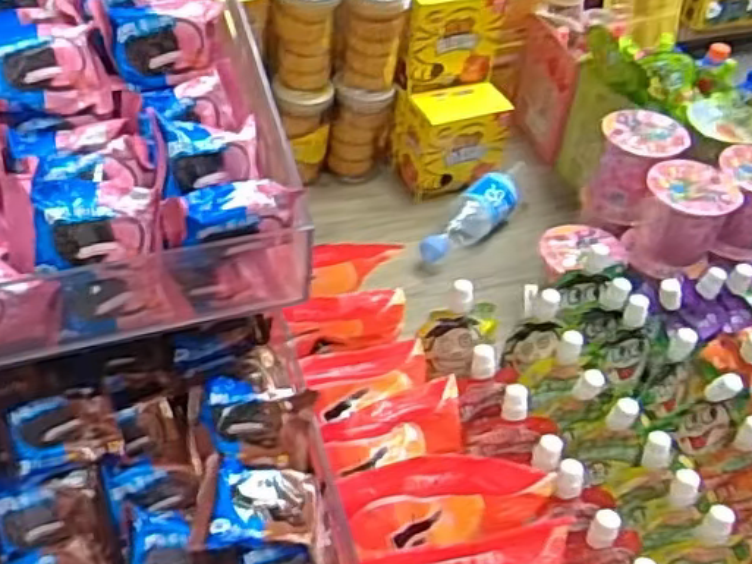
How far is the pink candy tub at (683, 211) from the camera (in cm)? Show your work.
Opposite edges: (703, 162), (660, 279)
Actual span: about 13.8 cm
Apparent span = sqrt((703 - 660)^2 + (279 - 162)^2) = 125 px
Focal length: about 840 px
Depth = focal length * actual span / apparent span = 840 * 13.8 / 125 = 92.7 cm
